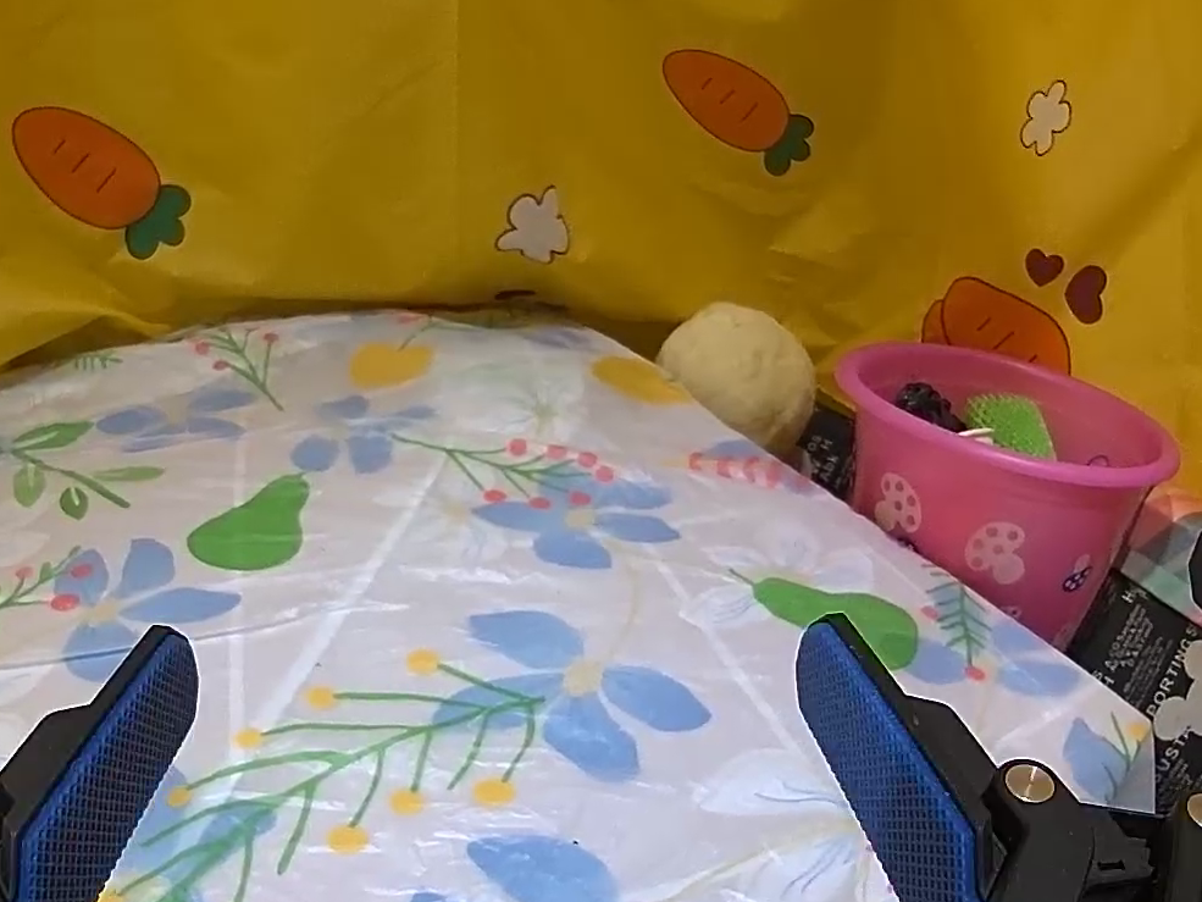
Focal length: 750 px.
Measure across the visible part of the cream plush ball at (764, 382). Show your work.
Actual size: about 13.5 cm
Opposite edges: (686, 320), (811, 420)
Size in pixels = sqrt((811 - 686)^2 + (420 - 320)^2) = 160 px
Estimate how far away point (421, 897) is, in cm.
18.8
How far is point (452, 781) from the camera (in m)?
0.231
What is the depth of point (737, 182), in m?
0.664
